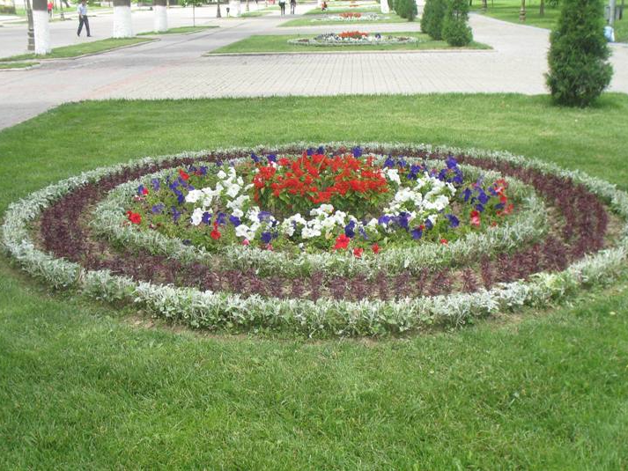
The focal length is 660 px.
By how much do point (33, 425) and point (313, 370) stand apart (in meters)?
1.29

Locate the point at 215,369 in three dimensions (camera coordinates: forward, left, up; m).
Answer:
(3.31, 0.50, -0.67)

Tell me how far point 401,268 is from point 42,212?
10.9ft

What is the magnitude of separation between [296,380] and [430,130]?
20.4ft

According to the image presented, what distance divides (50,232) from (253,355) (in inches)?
93.0

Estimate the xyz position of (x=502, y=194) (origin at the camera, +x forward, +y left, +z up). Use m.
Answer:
(5.23, -1.50, 0.33)

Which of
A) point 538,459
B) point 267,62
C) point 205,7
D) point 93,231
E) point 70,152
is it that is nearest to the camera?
point 538,459

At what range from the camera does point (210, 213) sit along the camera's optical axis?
16.5ft

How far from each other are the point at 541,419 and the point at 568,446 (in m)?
0.20

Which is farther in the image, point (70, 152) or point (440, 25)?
point (440, 25)

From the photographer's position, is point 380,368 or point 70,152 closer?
point 380,368

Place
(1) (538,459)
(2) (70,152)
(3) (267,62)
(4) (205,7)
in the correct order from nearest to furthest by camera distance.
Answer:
(1) (538,459)
(2) (70,152)
(3) (267,62)
(4) (205,7)

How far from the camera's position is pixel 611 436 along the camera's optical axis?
2697 millimetres

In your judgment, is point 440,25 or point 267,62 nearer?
point 267,62

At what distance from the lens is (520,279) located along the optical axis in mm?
4083

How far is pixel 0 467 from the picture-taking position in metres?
2.67

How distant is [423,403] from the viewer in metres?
2.98

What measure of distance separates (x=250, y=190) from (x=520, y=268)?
246 centimetres

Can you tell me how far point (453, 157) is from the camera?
6898mm

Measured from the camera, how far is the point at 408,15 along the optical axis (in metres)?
36.6

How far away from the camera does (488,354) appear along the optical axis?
3.35 m

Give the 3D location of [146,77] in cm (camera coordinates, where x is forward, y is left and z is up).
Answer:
(1531, 389, 366)

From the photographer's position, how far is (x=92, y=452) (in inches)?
108
